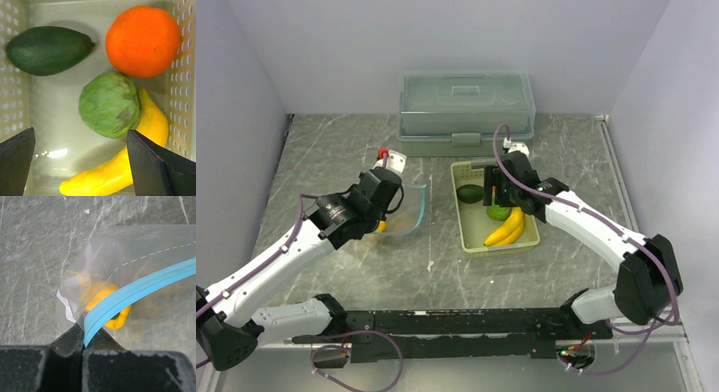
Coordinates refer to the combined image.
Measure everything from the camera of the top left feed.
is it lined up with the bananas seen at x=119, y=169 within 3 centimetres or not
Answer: No.
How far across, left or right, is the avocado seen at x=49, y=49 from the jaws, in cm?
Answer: Laterally, the avocado seen at x=49, y=49 lies away from the gripper tips by 3.7 centimetres to the left.
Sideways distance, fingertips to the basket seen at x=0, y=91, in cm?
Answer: Taken left-right from the claw, the basket seen at x=0, y=91 is located 9.4 centimetres to the left.
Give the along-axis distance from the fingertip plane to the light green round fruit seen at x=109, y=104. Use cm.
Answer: The remaining forward travel before the fingers are even with the light green round fruit seen at x=109, y=104 is 4.7 centimetres.
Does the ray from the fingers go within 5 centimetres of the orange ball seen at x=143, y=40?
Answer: No.
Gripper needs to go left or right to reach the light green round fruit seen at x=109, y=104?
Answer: Relative to my fingers, the light green round fruit seen at x=109, y=104 is on my right.
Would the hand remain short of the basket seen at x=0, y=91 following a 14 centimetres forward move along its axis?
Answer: No.
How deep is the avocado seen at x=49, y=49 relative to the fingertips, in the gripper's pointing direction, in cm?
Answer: The gripper's remaining advance to be level with the avocado seen at x=49, y=49 is 10.5 centimetres.
